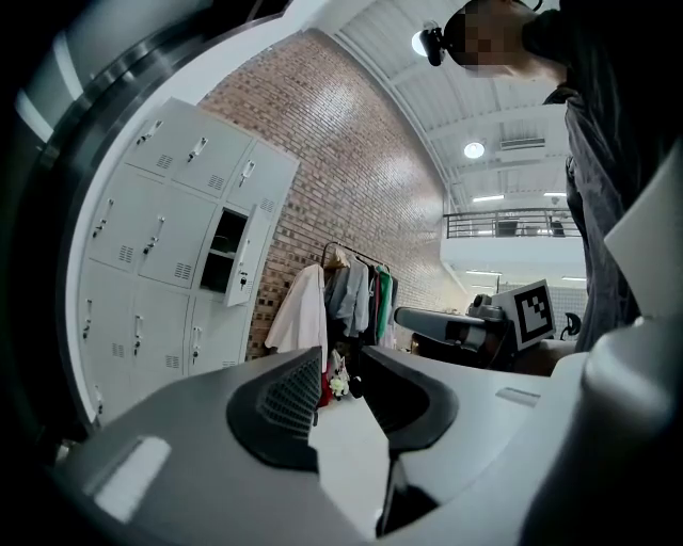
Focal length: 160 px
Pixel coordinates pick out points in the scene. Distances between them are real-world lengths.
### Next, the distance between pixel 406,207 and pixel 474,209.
Looks like 5.58 m.

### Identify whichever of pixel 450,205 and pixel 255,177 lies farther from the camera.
It's pixel 450,205.

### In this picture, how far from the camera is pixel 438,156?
4.19 m, roughly.

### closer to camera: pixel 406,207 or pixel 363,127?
Pixel 363,127 is the nearer one.

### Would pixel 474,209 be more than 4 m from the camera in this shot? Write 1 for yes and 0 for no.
1

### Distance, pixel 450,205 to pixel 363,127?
Roughly 5.29 m in a straight line.

